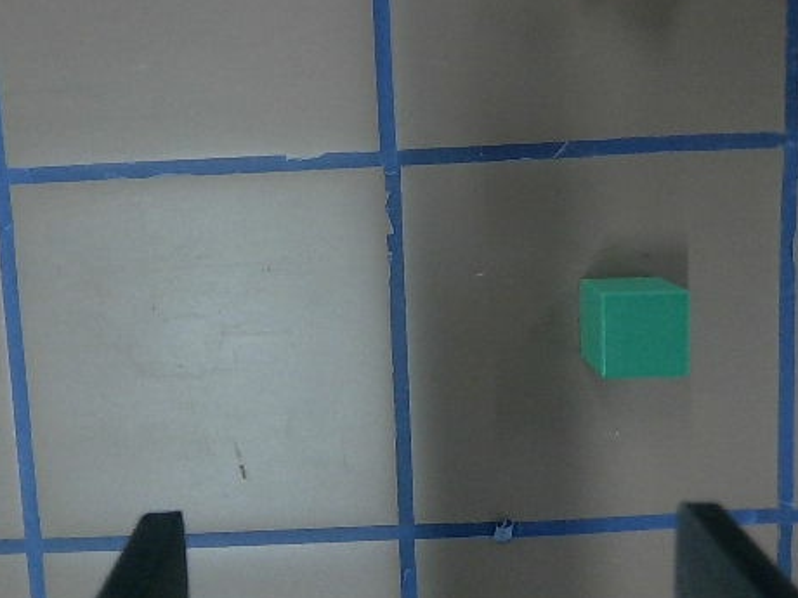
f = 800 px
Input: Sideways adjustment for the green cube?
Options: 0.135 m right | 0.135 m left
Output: 0.135 m right
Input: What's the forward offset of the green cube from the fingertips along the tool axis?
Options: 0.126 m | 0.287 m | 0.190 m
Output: 0.287 m
